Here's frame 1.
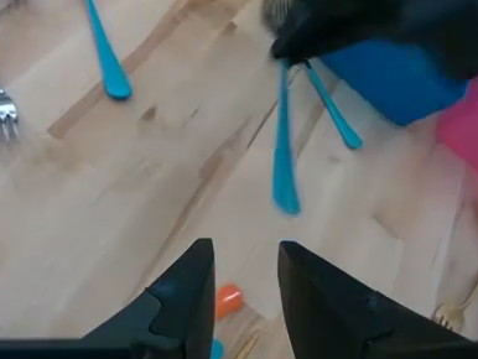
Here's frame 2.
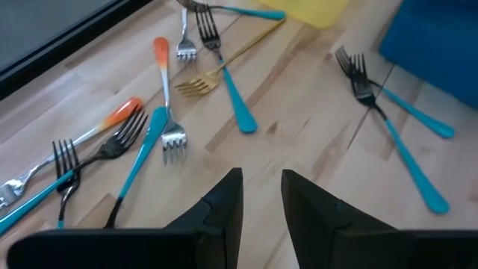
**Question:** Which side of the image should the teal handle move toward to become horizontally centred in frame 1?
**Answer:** right

